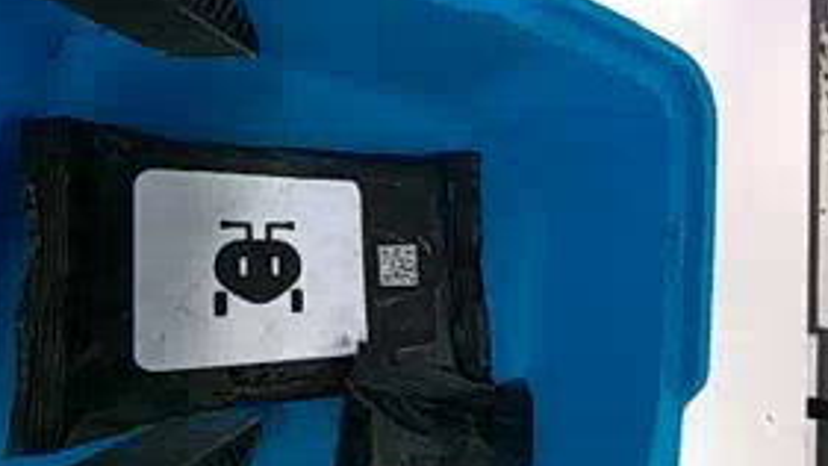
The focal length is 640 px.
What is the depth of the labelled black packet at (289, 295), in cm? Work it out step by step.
Actual size: about 13.6 cm
Edges: (25, 285), (484, 303)
Apparent size = sqrt((484 - 25)^2 + (303 - 285)^2) = 459 px
Depth = focal length * actual size / apparent size = 640 * 13.6 / 459 = 19.0 cm
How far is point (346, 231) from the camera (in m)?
0.210
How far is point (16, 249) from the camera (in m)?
0.177
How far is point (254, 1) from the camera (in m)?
0.194
